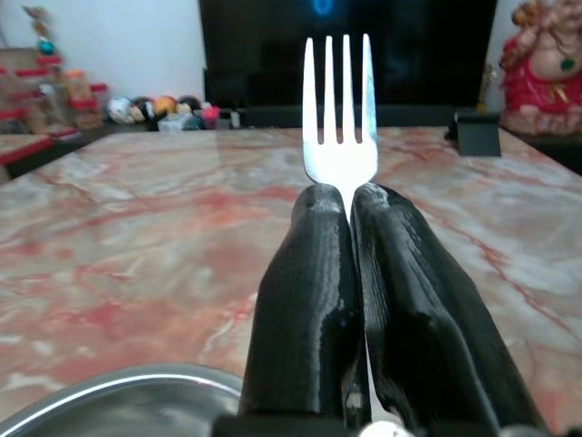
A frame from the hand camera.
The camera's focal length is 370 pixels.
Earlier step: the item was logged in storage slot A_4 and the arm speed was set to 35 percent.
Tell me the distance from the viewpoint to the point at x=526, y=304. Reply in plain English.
284 mm or so.
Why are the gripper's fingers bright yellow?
The gripper's fingers are not yellow; they are black.
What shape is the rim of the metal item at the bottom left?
Round and curved
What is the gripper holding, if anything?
The gripper is holding a fork between its two fingers.
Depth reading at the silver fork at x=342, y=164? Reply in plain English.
Looks like 115 mm.
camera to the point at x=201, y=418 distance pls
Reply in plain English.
The depth is 173 mm.
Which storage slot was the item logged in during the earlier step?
The item was logged in storage slot A_4.
